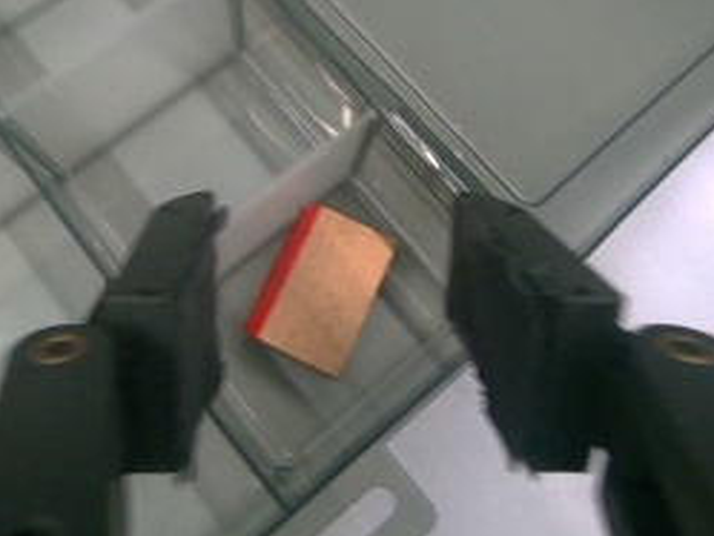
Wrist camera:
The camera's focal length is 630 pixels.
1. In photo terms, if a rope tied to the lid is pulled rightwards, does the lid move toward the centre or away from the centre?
away from the centre
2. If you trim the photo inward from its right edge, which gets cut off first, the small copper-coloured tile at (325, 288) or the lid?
the lid
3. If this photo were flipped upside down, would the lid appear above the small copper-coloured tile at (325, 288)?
no
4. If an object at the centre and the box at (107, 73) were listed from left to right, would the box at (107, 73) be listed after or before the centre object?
before
